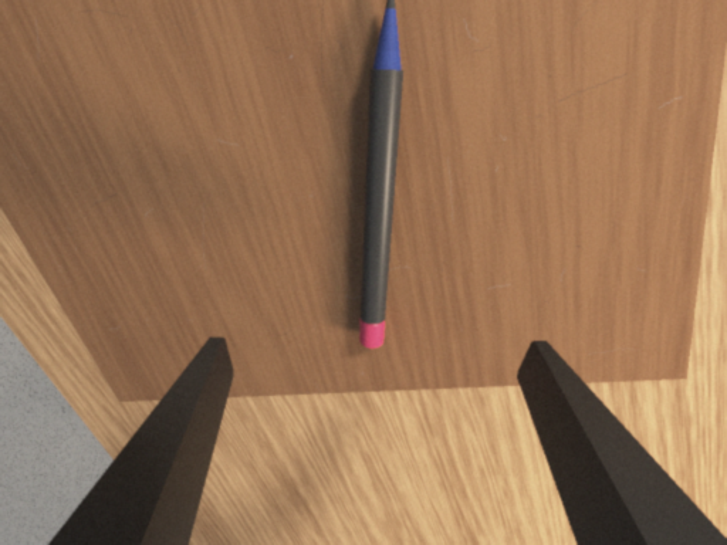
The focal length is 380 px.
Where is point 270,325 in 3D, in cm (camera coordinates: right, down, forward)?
(-5.2, 3.0, 21.5)

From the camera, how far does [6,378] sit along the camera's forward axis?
1.54 metres

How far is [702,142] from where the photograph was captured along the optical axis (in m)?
0.14

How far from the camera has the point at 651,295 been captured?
0.542 ft

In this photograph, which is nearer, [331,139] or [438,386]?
[331,139]

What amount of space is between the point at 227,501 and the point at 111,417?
109 mm

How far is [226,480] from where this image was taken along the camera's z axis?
11.34 inches

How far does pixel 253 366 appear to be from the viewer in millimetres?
231

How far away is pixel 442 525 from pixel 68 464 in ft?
7.01

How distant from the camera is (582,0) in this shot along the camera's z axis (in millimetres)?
128

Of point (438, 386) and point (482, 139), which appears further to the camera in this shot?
point (438, 386)

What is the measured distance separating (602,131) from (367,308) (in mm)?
119

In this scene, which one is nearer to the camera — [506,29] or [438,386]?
[506,29]

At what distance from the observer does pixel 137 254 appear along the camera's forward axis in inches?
8.36

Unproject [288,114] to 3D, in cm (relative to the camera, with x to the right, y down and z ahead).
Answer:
(-3.2, -6.7, 16.3)

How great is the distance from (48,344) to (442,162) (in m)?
0.28

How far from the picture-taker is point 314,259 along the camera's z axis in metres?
0.19
